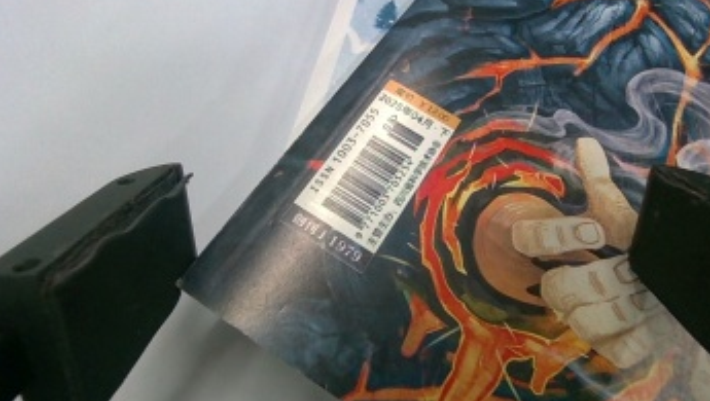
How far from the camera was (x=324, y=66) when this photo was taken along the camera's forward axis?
4.68 inches

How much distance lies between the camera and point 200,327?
0.107m

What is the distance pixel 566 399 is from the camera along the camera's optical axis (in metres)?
0.076

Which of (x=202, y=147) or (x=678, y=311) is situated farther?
(x=202, y=147)

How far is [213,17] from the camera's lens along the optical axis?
14.5 centimetres

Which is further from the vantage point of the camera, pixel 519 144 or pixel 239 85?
pixel 239 85

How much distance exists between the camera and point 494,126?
94 millimetres

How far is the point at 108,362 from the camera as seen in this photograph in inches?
2.60

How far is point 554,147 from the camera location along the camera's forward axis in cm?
9.3

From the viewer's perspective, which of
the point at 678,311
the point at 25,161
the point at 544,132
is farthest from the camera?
the point at 25,161

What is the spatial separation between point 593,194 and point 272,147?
8.3 cm

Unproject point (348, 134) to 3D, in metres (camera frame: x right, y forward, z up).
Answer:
(-0.001, 0.092, 0.014)

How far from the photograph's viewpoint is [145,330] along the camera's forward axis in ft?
0.242

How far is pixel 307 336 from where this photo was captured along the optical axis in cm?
7.9

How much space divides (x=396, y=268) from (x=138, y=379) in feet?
0.211

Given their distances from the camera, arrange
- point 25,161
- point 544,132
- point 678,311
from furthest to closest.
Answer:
point 25,161 > point 544,132 > point 678,311

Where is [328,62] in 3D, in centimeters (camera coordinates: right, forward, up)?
(-0.7, 12.0, 3.7)

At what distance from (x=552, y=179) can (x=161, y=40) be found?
0.121 meters

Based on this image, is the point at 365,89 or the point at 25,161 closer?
the point at 365,89

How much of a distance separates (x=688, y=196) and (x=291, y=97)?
10.3 cm

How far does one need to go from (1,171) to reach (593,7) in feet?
0.521

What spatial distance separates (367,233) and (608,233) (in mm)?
48

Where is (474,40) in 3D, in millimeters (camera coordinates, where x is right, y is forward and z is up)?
(28, 102, 38)
